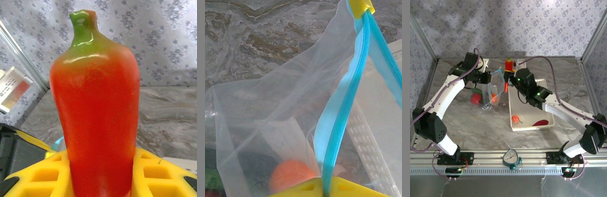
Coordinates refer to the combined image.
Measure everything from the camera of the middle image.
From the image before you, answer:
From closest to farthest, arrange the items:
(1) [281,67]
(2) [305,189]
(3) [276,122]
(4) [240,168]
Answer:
1. (2) [305,189]
2. (4) [240,168]
3. (3) [276,122]
4. (1) [281,67]

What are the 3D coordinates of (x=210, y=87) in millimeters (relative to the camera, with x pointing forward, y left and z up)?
(306, 131, 16)

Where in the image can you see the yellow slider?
(360,2)

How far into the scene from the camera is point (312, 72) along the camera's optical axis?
1.120 feet

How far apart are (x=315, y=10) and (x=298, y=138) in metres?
0.222

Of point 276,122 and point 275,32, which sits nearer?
point 276,122

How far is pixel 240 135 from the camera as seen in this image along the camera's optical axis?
0.978ft

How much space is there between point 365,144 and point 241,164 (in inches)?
6.74

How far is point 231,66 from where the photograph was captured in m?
0.319

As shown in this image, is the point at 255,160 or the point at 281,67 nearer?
the point at 255,160

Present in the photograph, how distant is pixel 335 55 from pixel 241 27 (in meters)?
0.154

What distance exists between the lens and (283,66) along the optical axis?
0.334 metres

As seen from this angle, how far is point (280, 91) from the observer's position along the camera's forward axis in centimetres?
32.5

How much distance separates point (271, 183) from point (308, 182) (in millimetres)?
216

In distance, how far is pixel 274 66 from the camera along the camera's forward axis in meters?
0.331

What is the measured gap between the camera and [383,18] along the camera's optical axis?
0.394 metres

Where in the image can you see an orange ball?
(290, 174)

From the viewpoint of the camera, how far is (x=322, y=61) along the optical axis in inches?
13.73

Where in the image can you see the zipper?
(333, 141)

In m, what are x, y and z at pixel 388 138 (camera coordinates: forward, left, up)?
(0.335, -0.142, -0.067)
